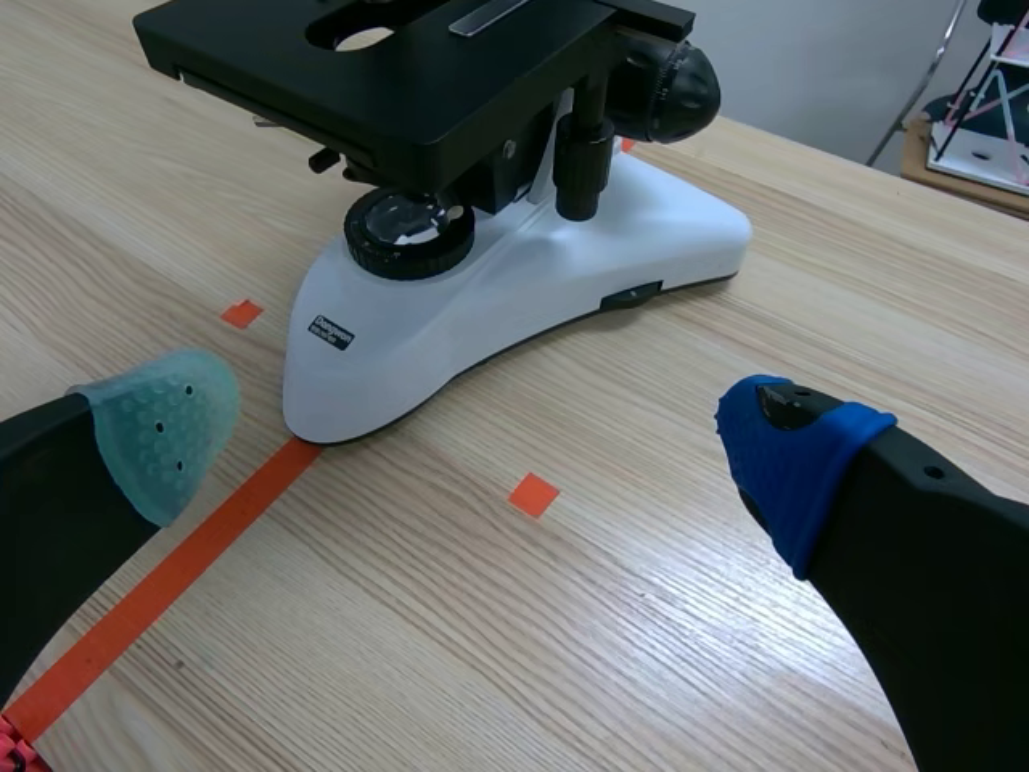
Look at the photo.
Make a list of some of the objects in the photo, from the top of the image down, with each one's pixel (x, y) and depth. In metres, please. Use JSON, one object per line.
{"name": "orange tape strip", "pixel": [241, 314], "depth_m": 0.380}
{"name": "orange tape square", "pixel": [532, 496], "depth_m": 0.314}
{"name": "orange tape strip", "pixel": [73, 673], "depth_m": 0.258}

